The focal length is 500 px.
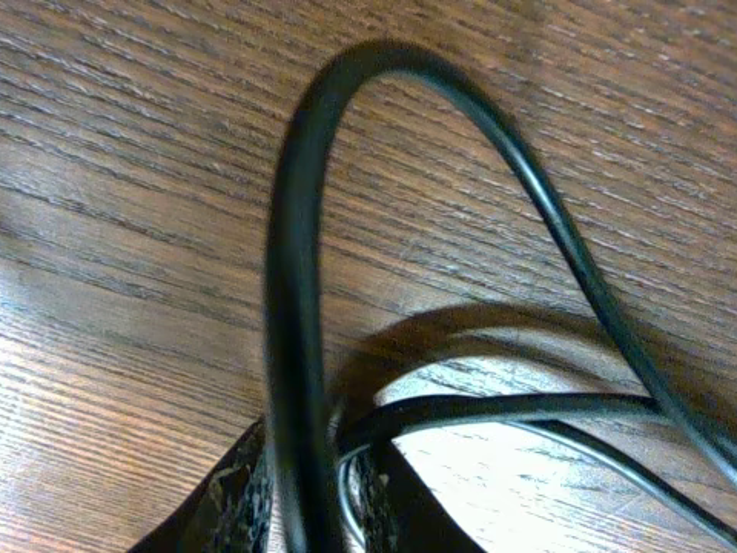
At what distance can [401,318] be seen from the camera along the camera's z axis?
0.08 metres

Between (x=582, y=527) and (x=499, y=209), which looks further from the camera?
(x=582, y=527)

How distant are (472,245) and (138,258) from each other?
0.05 meters

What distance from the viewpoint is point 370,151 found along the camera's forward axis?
0.07 m

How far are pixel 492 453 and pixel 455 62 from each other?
0.07 meters

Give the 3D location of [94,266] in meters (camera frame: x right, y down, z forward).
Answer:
(-0.044, -0.002, 0.076)

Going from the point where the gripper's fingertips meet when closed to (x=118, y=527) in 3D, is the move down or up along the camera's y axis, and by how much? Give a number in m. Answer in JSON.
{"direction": "down", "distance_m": 0.020}

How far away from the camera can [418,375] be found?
8.8cm

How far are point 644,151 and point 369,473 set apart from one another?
66 millimetres

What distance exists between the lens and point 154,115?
0.07 metres

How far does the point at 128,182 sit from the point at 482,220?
53 millimetres

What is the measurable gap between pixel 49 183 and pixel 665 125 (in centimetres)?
8.9

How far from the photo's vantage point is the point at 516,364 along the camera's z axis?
0.290ft

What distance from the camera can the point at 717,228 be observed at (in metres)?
0.08

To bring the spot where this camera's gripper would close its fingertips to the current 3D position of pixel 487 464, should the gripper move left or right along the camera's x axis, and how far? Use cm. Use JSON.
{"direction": "right", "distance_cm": 3.2}

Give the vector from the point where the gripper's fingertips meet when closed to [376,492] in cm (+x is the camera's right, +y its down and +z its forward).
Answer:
(1.1, 0.2, -1.2)

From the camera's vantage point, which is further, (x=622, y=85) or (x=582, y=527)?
(x=582, y=527)

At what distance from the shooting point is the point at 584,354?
0.09 metres

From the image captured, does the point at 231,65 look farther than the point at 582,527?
No

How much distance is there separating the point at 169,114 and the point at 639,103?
65 millimetres

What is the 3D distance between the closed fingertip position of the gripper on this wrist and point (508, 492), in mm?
39

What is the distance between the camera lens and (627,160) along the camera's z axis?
0.07m

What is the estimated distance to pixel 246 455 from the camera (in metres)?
0.08

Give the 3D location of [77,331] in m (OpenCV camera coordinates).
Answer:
(-0.050, 0.009, 0.081)

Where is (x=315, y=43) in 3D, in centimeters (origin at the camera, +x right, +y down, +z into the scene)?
(-0.7, -3.0, 6.5)
